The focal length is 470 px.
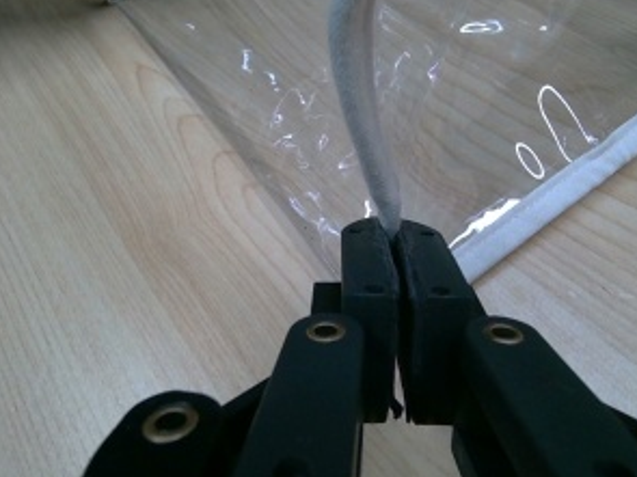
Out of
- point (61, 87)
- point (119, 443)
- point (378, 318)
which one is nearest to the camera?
point (119, 443)

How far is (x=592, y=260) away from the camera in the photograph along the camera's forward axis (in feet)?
0.448

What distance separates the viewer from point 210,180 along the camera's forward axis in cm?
17.8

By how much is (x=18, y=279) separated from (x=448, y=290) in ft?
0.496

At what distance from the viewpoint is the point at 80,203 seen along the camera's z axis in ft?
0.594

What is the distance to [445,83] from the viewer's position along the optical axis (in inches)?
7.37

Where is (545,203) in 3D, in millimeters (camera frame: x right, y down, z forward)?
(75, -11, 149)

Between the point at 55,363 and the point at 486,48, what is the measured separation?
0.652 feet

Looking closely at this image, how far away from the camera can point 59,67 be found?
0.232 metres

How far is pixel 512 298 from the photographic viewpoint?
13.4cm

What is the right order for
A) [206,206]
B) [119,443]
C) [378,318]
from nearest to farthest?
[119,443] → [378,318] → [206,206]

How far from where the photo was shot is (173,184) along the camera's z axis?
7.05 inches

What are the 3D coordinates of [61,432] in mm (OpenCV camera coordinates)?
(-71, 54, 134)

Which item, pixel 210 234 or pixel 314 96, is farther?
pixel 314 96

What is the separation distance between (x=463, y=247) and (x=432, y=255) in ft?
0.192

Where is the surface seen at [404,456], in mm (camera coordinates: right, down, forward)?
(22, 55, 116)

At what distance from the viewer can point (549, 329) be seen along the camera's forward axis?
0.419 ft

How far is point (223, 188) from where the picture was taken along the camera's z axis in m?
0.175

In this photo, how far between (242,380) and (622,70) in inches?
7.19

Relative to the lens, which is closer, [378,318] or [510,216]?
[378,318]

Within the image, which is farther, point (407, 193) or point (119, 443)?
point (407, 193)

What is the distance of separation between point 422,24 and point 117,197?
0.150 metres

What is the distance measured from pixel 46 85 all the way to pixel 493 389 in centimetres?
24.0
